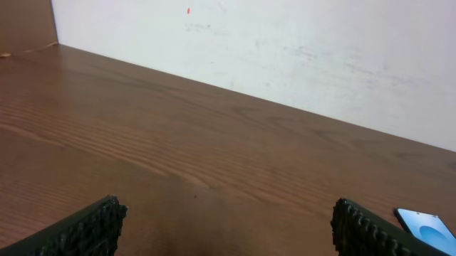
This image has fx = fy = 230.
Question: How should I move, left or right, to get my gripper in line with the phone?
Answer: right

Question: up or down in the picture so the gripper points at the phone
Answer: down

